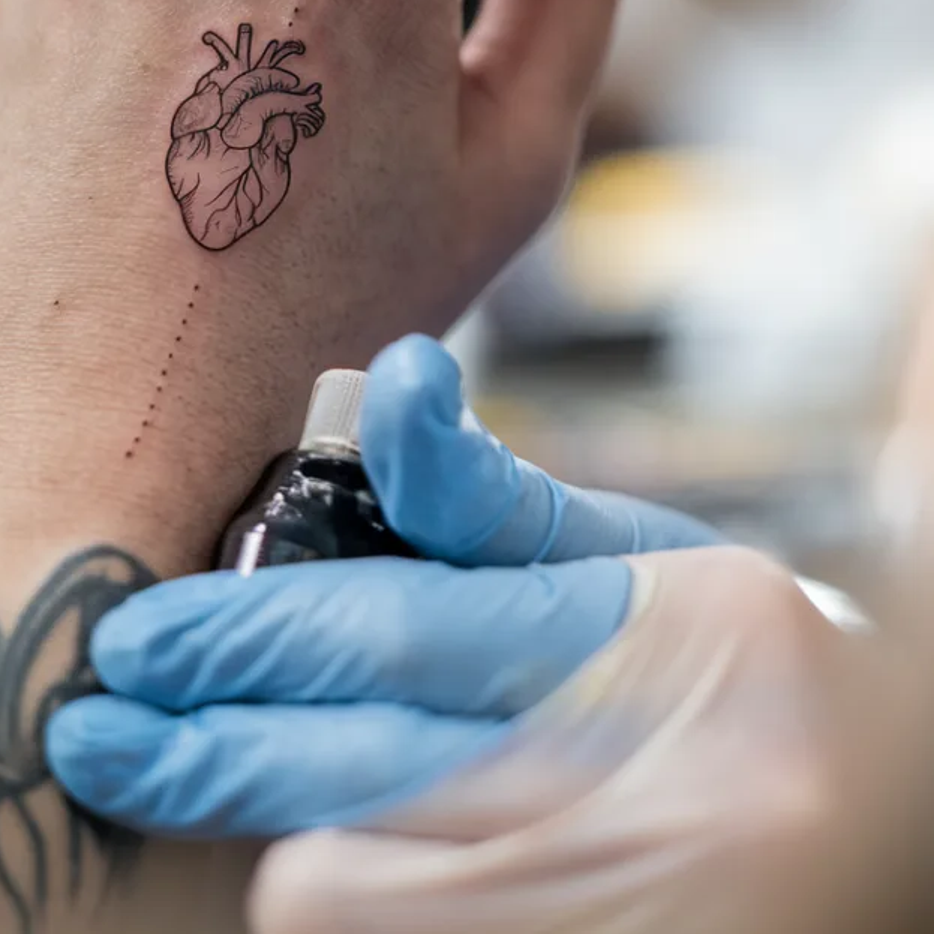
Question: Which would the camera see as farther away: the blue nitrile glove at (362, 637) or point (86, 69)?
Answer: point (86, 69)

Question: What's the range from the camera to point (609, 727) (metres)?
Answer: 0.345

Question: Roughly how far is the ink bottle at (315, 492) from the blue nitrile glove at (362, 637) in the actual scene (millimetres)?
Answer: 30

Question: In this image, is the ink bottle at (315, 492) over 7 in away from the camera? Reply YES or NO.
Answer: YES.

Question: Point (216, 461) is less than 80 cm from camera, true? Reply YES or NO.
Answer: YES.

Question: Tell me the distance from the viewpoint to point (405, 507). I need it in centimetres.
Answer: 36.3

